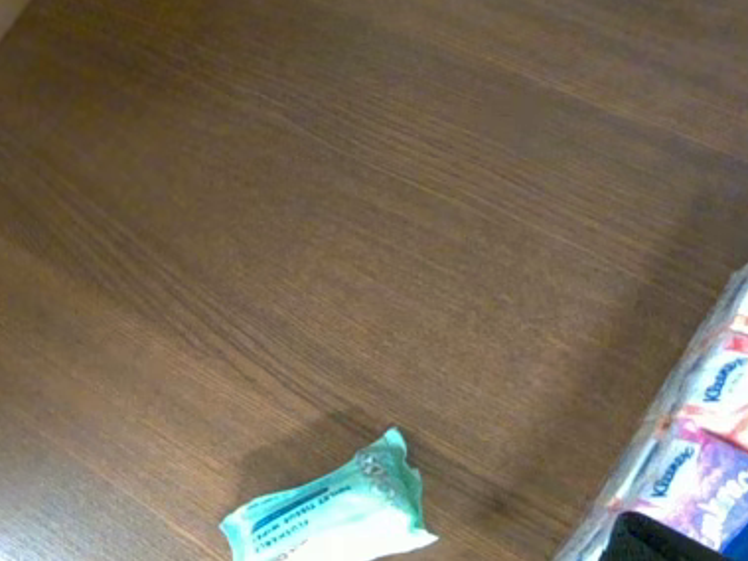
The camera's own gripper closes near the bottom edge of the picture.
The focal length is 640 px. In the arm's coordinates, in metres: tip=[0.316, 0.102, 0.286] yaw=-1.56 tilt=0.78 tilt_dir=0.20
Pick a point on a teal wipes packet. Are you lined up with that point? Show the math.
Teal wipes packet: at (306, 532)
Where the gripper would land if lowered straight down: (376, 536)
Gap right in the picture ≈ -0.037 m
Gap up in the picture ≈ 0.001 m
Picture right, in the arm's axes = (cos(yaw), sin(yaw)) = (cos(-1.56), sin(-1.56)) = (0.011, -1.000)
Picture up, in the arm's axes = (-sin(yaw), cos(yaw)) = (1.000, 0.011)
Move = gap right × picture right + gap up × picture up = -0.037 × (0.011, -1.000) + 0.001 × (1.000, 0.011) = (0.001, 0.037) m
New position = tip + move = (0.316, 0.102) + (0.001, 0.037) = (0.317, 0.139) m
Length of the move = √(0.001² + 0.037²) = 0.037 m
Lined up (within 0.02 m)? 0.037 ≥ 0.02, so no
